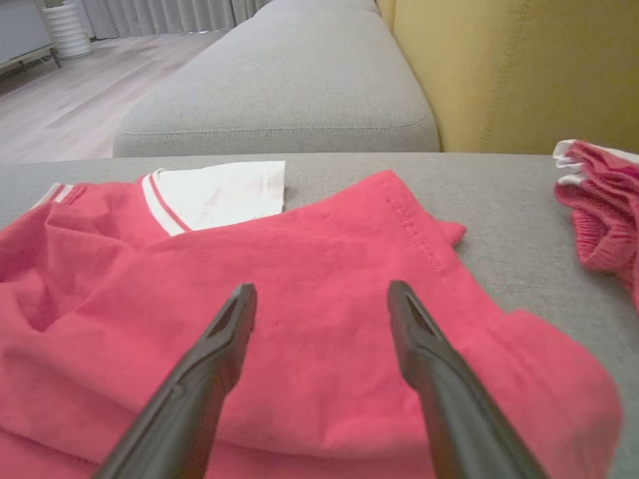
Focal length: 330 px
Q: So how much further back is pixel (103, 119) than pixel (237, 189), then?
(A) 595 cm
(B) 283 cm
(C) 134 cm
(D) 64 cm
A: C
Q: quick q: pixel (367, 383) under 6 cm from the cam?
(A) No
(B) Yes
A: A
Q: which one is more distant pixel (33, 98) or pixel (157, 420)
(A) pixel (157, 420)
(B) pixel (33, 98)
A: B
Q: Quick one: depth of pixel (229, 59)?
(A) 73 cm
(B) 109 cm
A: A
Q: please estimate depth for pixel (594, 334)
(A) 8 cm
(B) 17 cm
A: B
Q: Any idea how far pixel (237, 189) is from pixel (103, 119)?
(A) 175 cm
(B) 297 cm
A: A
